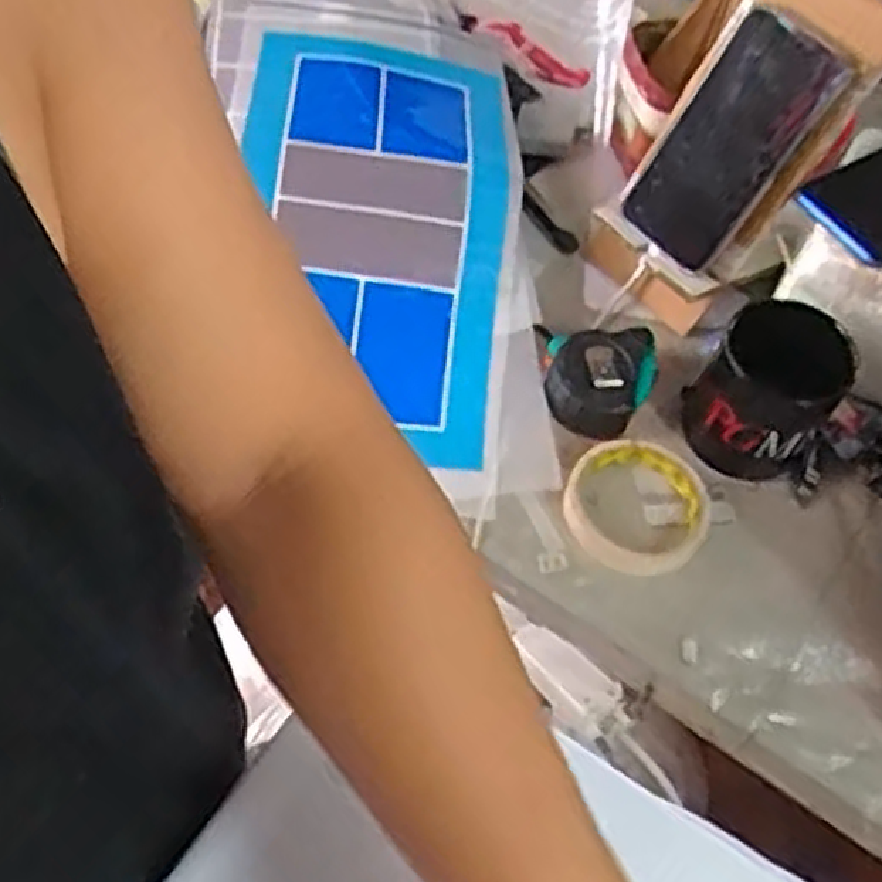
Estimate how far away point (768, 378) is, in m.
0.653
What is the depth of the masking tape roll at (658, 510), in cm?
68.3
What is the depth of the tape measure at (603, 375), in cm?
72.8
